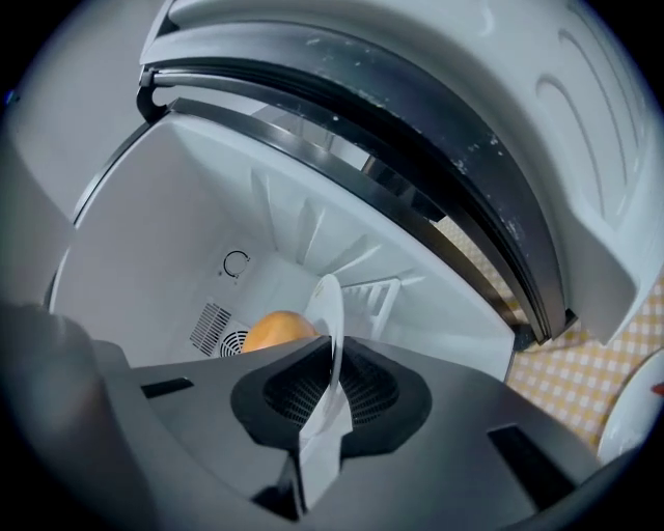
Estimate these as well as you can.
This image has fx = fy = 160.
**Question:** What depth does the camera see the spot at pixel (245, 334) at?
**Answer:** 0.225 metres

**Question:** need distance the spot at pixel (356, 269) to the spot at pixel (245, 334)
**Answer:** 0.214 metres

**Question:** Please report the distance between the lens and the spot at pixel (267, 217).
**Answer:** 0.145 metres

**Question:** If you measured from the camera, would the spot at pixel (354, 297) or the spot at pixel (224, 133) be closer?
**Answer:** the spot at pixel (224, 133)

**Question:** How much distance separates the camera from the spot at pixel (325, 232)?
**Answer:** 0.120 metres

**Question:** What's the camera depth reading for the spot at pixel (356, 269)?
**Answer:** 0.156 metres

